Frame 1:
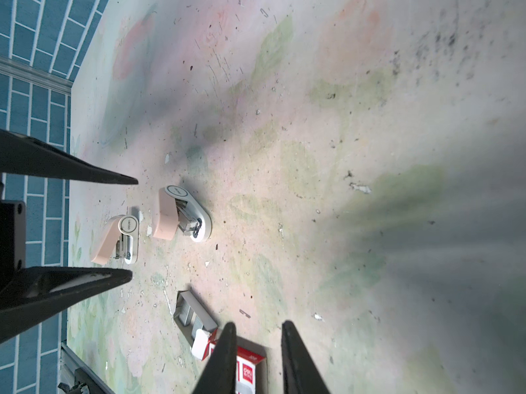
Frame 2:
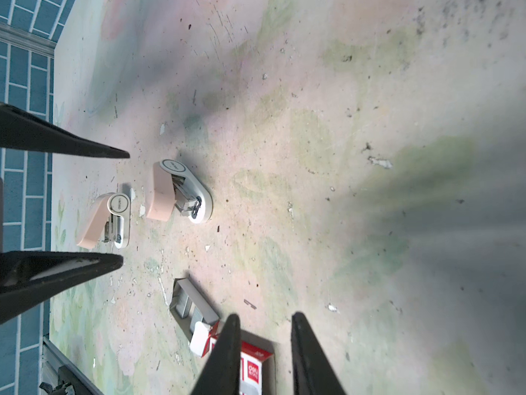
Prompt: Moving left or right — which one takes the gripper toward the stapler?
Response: left

